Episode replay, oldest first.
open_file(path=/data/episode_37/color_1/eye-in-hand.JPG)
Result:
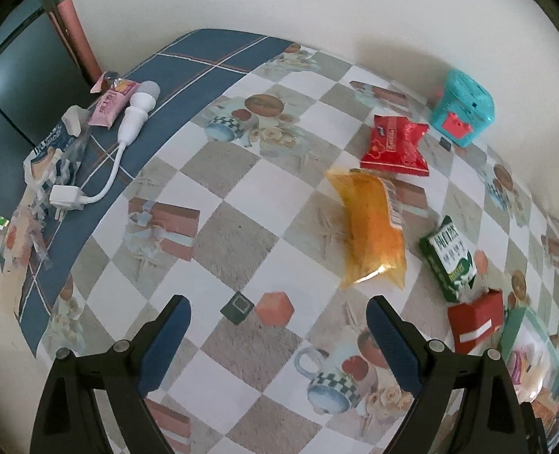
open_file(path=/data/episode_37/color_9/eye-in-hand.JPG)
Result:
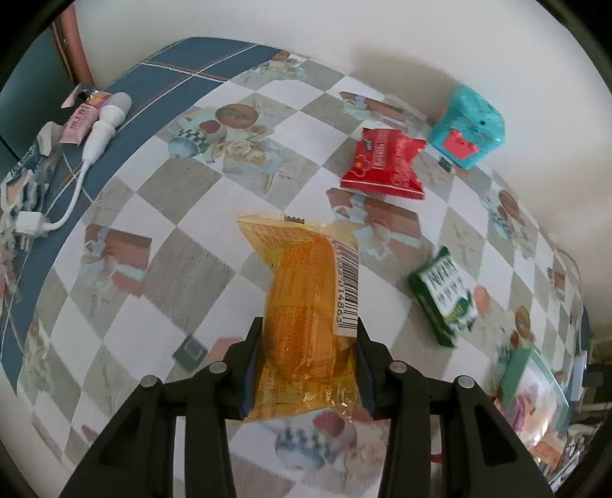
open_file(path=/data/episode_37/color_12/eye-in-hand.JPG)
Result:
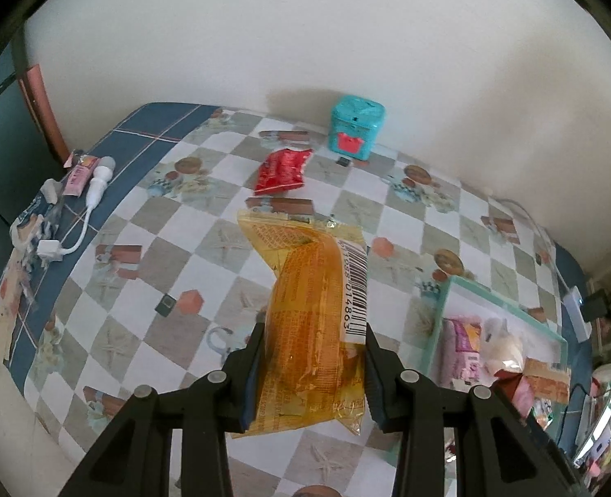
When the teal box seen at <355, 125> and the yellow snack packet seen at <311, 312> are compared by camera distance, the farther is the teal box.
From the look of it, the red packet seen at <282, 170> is 318 millimetres from the camera.
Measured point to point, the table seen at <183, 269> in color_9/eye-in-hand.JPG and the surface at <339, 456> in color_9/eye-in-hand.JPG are 192 millimetres apart.
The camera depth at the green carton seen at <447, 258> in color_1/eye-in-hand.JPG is 174 millimetres.
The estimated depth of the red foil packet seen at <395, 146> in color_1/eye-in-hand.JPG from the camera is 205 millimetres.
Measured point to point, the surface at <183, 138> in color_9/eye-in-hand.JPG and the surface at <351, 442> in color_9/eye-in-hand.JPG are 319 millimetres apart.
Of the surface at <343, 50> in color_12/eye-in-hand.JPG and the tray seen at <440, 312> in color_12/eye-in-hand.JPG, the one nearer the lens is the tray seen at <440, 312> in color_12/eye-in-hand.JPG.
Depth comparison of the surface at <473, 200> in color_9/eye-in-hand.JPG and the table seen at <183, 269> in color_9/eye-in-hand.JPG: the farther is the surface at <473, 200> in color_9/eye-in-hand.JPG.
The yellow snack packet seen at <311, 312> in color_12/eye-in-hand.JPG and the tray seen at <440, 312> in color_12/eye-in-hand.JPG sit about 221 millimetres from each other.
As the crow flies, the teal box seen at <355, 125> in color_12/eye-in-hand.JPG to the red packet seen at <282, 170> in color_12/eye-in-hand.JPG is 133 millimetres.
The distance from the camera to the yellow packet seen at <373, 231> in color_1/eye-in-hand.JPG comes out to 166 millimetres.
